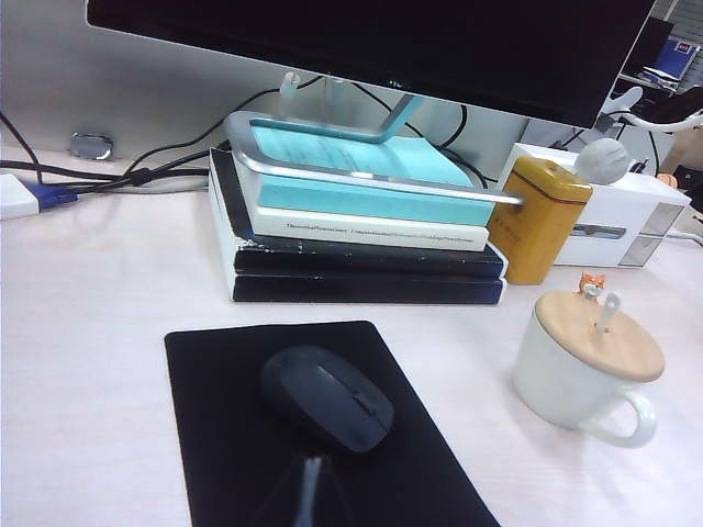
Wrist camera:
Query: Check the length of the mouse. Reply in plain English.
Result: End to end, the mouse spans about 9.4 centimetres.
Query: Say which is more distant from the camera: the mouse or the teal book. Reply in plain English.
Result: Of the mouse and the teal book, the one sitting further away is the teal book.
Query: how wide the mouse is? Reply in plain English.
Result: The true width of the mouse is 5.5 centimetres.
